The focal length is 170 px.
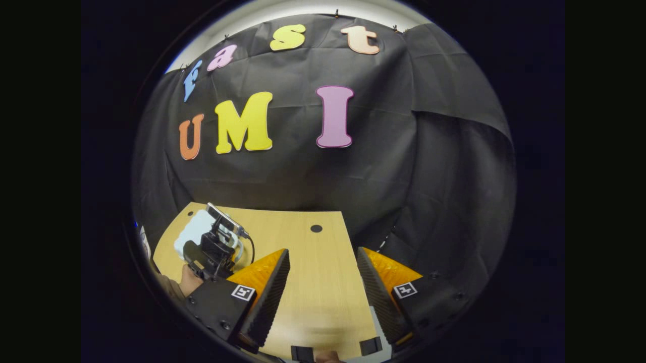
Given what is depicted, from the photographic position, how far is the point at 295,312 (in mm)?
390

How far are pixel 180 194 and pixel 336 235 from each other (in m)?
1.123

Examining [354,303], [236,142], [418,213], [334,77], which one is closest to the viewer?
[354,303]

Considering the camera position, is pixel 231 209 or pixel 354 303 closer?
pixel 354 303

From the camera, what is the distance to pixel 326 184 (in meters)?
0.865

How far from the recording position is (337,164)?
0.808 metres

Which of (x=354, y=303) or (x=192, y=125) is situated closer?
(x=354, y=303)

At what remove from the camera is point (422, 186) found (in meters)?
0.830

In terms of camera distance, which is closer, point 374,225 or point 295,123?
point 295,123

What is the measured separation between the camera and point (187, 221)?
0.734 m

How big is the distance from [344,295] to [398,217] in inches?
30.70

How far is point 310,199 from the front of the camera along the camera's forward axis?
0.909 m

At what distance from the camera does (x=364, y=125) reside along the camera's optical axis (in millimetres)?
719

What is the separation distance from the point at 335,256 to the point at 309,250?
0.113 meters

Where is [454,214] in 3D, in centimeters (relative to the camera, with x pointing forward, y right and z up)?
(63.3, 69.3, -9.9)

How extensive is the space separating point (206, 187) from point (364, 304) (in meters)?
1.065

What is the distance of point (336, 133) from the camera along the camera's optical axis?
0.709 m

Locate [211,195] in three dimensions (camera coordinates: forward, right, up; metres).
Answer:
(0.885, -0.674, 0.012)

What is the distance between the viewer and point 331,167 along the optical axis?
0.814 metres

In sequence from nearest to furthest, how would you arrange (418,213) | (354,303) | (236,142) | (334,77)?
(354,303), (334,77), (236,142), (418,213)

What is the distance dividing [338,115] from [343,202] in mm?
526

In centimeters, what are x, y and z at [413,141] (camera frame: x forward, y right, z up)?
(77.2, 52.6, 34.8)

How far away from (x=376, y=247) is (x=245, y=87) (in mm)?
1470
